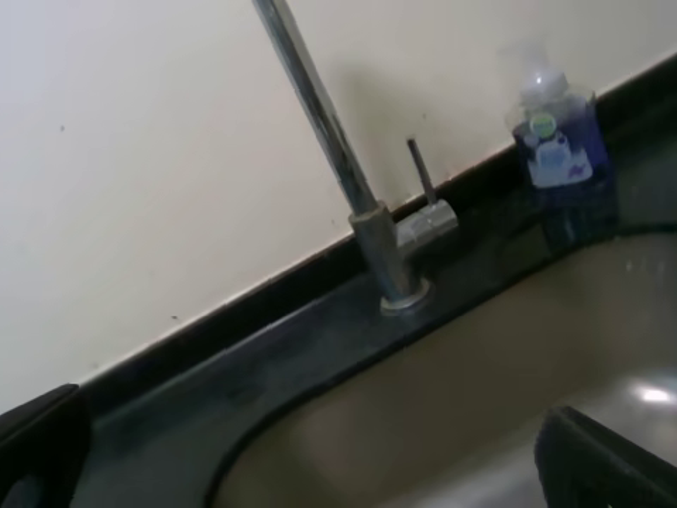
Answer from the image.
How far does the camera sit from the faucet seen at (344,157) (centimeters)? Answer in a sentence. The range from the camera to the faucet seen at (344,157) is 38.2 centimeters.
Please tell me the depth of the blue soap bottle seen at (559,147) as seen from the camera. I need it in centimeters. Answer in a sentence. Seen from the camera, the blue soap bottle seen at (559,147) lies at a depth of 43.1 centimeters.
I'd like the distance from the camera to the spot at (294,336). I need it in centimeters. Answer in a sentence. From the lens, the spot at (294,336) is about 46.3 centimeters away.
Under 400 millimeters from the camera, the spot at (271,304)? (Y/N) N.
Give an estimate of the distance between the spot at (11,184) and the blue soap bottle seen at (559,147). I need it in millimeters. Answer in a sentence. The segment joining the spot at (11,184) and the blue soap bottle seen at (559,147) has a length of 516 millimeters.
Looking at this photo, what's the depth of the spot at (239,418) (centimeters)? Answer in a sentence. The camera sees the spot at (239,418) at a depth of 39.1 centimeters.
